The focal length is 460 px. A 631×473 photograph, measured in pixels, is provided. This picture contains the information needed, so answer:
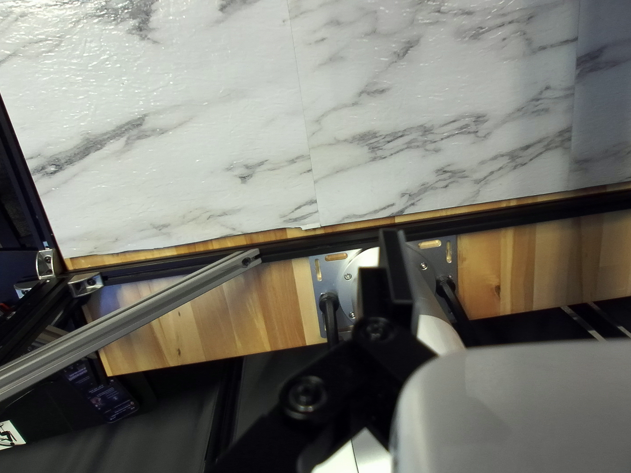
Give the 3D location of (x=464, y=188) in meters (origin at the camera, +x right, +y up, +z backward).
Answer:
(0.179, 0.057, -0.545)

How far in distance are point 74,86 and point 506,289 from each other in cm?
56.3

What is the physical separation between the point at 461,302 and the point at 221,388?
67.3 cm

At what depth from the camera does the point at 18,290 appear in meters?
0.548

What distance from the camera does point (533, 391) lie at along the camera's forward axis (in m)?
0.068

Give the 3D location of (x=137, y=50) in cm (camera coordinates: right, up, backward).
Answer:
(-17.9, 18.9, -48.0)

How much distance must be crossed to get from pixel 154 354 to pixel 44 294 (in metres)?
0.161

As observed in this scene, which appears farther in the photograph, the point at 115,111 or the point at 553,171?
the point at 553,171

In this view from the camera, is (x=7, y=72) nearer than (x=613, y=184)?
Yes

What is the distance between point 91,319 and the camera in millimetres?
593

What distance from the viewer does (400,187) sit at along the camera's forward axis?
1.779 ft

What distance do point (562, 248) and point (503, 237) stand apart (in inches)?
3.34

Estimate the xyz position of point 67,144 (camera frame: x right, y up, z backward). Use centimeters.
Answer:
(-26.6, 9.9, -51.3)

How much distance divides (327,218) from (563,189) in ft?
0.951

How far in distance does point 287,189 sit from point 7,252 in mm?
496

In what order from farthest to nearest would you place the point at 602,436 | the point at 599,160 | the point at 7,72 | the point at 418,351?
the point at 599,160 → the point at 7,72 → the point at 418,351 → the point at 602,436

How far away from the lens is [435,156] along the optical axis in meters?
0.530

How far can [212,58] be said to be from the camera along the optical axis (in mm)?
484

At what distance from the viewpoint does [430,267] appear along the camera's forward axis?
58.1cm

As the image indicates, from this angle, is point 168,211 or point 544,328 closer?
point 168,211

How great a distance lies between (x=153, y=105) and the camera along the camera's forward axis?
0.500 metres

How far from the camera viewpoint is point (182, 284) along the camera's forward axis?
19.29 inches

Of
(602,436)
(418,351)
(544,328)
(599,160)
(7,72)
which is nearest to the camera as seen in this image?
(602,436)
